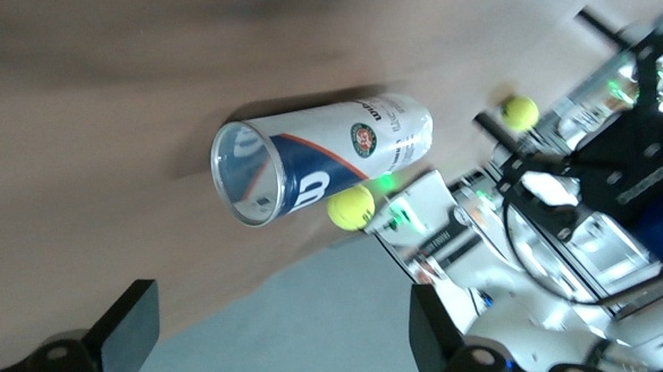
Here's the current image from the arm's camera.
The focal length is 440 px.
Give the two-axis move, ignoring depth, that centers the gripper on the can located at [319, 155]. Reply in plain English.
Needs 1.5cm to the right and 4.0cm up to point at the can located at [319, 155].

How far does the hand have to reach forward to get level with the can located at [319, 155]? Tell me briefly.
Around 15.1cm forward.

